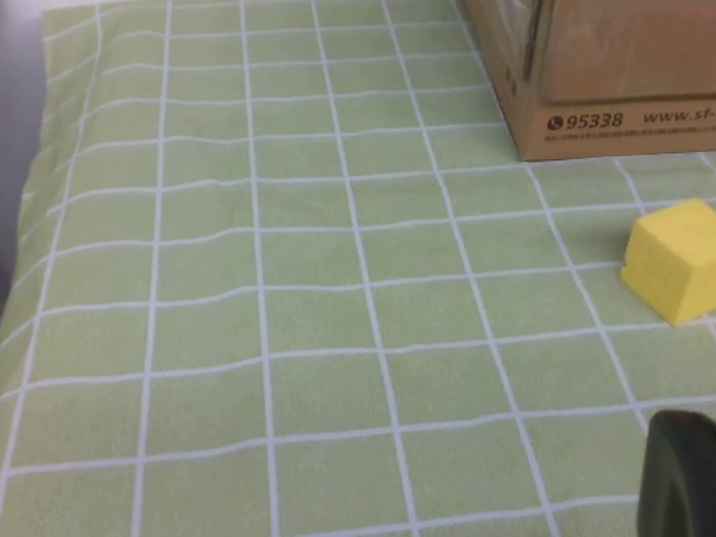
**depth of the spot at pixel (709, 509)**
8.5 cm

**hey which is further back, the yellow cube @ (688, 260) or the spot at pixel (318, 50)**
the spot at pixel (318, 50)

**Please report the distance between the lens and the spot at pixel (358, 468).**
32.3 cm

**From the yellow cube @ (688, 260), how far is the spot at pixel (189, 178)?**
25.1 cm

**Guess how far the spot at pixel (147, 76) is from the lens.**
53.3 cm

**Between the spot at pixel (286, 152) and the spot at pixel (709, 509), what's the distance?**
40.5 cm

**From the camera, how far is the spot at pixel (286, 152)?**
47.3 cm

